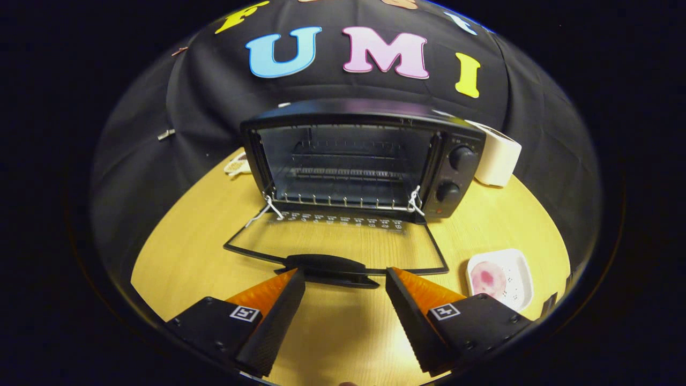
Of the point at (409, 109) and the point at (240, 106), nearest the camera position is the point at (409, 109).
Checking the point at (367, 121) against the point at (467, 110), the farther from the camera turns out to be the point at (467, 110).
A straight line from the point at (427, 156) to the point at (302, 230) would be 22.9 centimetres long.
In the real scene, the point at (467, 110) and the point at (408, 91) are separated by 33.3 centimetres, point to point.
Taking depth into account, the point at (367, 121) and the point at (240, 106) are 70.3 centimetres apart.
From where the picture was taken, the point at (302, 230) is about 27.5 centimetres away.
By my estimate, the point at (427, 156) is 21.5 centimetres from the camera.
